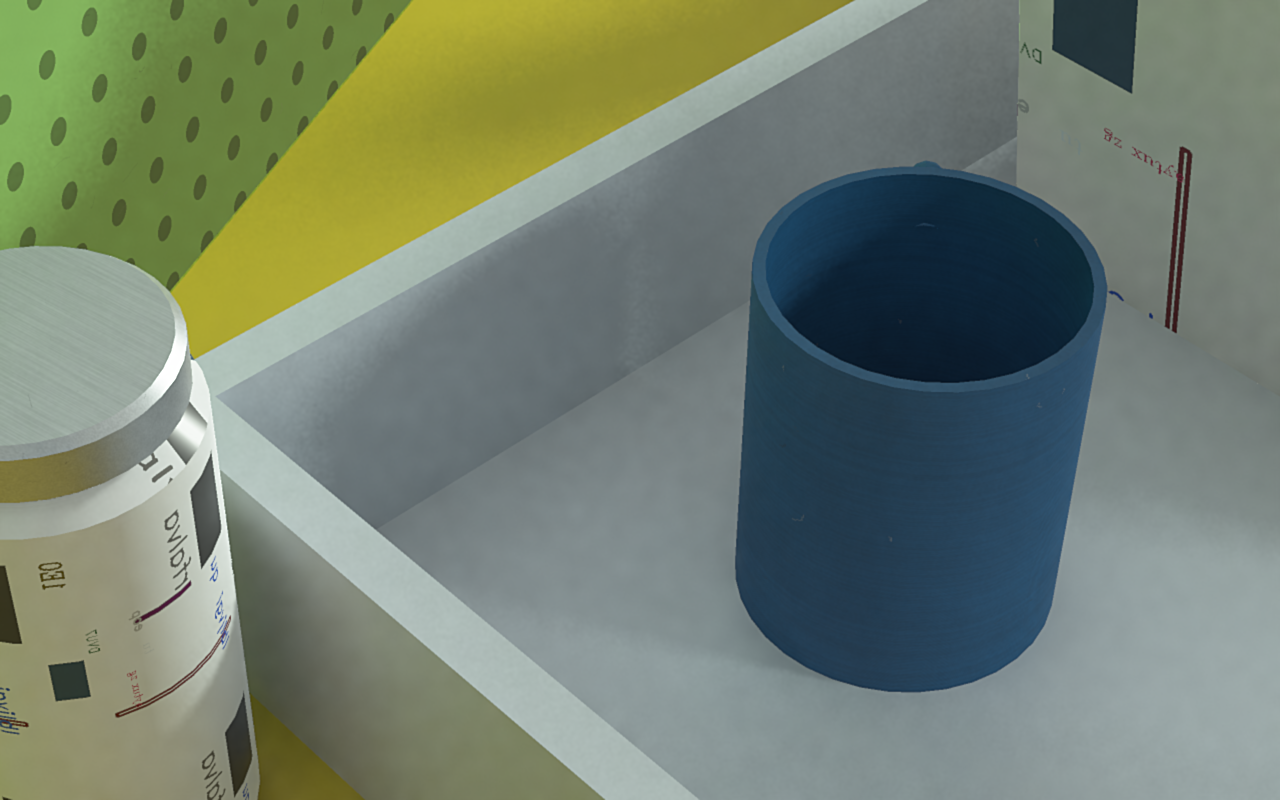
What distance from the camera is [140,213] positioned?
962 millimetres

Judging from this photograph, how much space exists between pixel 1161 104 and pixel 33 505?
0.32 m

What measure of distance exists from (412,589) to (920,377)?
169 millimetres

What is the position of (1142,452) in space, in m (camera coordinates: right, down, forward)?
(0.134, 0.014, 0.680)

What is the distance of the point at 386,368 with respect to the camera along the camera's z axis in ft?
2.05

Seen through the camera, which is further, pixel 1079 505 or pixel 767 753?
pixel 1079 505

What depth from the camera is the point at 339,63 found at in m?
1.10

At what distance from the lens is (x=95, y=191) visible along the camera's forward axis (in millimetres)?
925

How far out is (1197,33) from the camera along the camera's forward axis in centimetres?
63.6

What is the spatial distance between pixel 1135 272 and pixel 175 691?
31.5cm

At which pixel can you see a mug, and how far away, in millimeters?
[903,474], 568 millimeters

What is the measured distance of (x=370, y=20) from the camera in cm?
111.9

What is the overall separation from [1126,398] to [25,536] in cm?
32.9

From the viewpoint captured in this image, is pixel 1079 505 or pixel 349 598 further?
pixel 1079 505

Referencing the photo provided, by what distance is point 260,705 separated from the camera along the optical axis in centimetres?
61.4

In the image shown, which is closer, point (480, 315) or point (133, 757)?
point (133, 757)

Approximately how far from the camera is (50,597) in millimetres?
495

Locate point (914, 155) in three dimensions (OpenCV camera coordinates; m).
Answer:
(0.081, -0.072, 0.748)
